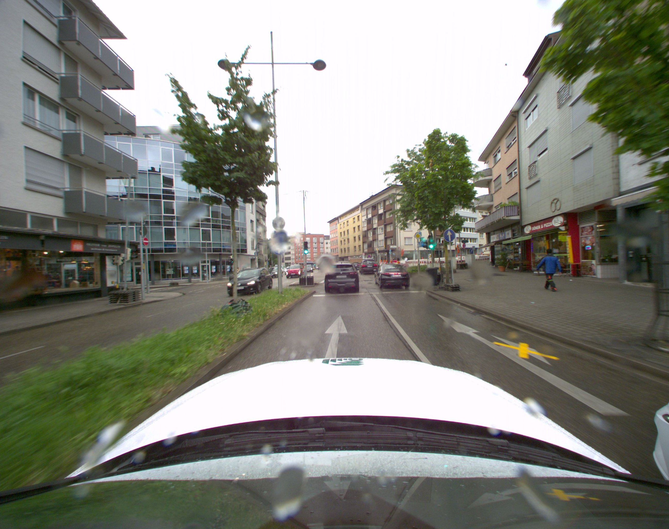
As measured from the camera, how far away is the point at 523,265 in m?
20.1

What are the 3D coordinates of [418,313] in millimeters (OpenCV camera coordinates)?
(2357, 1486, 7405)

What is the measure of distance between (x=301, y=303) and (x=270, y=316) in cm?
300

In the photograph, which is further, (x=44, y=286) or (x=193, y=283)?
(x=193, y=283)

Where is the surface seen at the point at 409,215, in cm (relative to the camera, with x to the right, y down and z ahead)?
(614, -404, 2177)

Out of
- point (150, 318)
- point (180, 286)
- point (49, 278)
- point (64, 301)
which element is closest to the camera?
point (150, 318)

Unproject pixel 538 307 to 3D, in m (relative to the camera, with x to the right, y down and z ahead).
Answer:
(5.75, 1.27, 7.23)

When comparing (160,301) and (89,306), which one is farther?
(160,301)

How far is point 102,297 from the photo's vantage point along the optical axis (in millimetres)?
14421

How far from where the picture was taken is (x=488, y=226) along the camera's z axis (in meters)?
25.0

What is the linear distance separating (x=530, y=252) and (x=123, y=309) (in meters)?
26.1

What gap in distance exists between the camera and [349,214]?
76.8 metres

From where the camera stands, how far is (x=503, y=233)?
24.1 meters

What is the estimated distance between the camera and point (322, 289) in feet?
48.7

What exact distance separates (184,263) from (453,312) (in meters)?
36.0

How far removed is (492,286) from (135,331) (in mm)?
13973

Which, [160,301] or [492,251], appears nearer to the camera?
[160,301]

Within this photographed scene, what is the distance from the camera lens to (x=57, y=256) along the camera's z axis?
15.6 m

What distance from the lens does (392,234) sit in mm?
53444

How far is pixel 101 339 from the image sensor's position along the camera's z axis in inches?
233

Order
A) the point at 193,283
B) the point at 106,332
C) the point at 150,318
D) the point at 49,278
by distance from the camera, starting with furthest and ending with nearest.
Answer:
the point at 193,283
the point at 49,278
the point at 150,318
the point at 106,332

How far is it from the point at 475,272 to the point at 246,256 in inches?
1248

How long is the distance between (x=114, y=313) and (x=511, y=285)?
1783 cm
